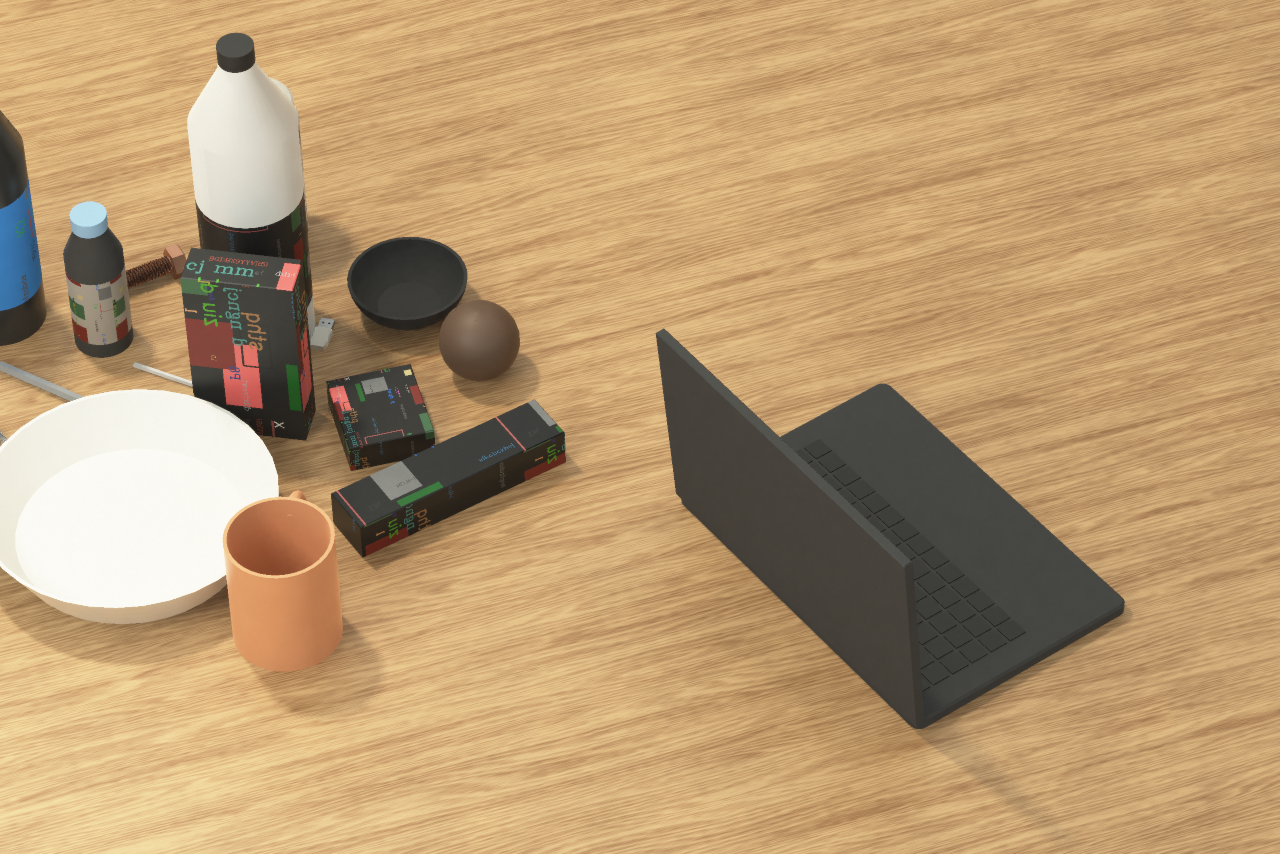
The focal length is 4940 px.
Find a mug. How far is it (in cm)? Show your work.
Location: (283, 583)
Edge pixels: (274, 497), (293, 670)
Size in pixels = √((293 - 274)² + (670 - 497)²) = 174 px
Actual size ≈ 13.5 cm
Distance from the camera = focal length · actual size / size in pixels = 4940 · 13.5 / 174 = 383.3 cm
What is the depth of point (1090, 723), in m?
3.786
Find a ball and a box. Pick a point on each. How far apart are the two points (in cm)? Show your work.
Ball: pixel (479, 340), depth ≈ 401.1 cm
Box: pixel (380, 416), depth ≈ 399.3 cm
Gap in the image plane ≈ 10.1 cm
Depth gap = 401.1 - 399.3 = 1.8 cm
Total distance = √(gap in the image plane² + depth gap²) = √(10.1² + 1.8²) = 10.3 cm
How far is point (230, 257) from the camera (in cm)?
391.9
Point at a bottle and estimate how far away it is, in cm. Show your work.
Location: (97, 284)
Edge pixels: (67, 283), (125, 275)
Size in pixels = √((125 - 67)² + (283 - 275)²) = 59 px
Actual size ≈ 4.7 cm
Distance from the camera = focal length · actual size / size in pixels = 4940 · 4.7 / 59 = 393.5 cm
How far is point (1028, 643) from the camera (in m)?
3.828
